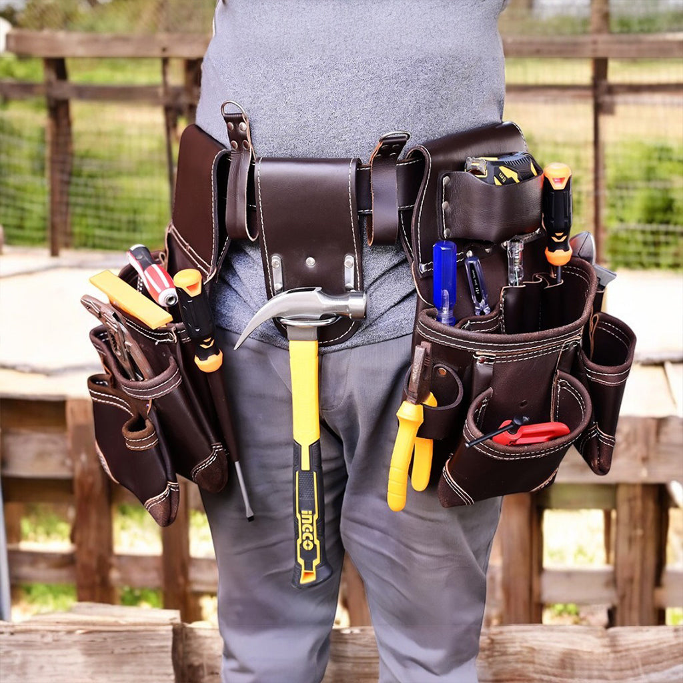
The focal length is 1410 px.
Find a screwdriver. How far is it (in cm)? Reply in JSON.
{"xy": [208, 359], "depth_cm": 153.4}
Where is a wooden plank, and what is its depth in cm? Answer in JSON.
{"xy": [89, 508], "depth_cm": 253.3}
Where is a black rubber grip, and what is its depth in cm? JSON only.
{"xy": [309, 520], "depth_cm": 156.4}
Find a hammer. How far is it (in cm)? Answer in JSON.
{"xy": [307, 414], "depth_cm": 154.0}
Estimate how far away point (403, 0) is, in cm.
148.9
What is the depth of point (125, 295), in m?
1.530
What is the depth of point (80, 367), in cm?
259.8
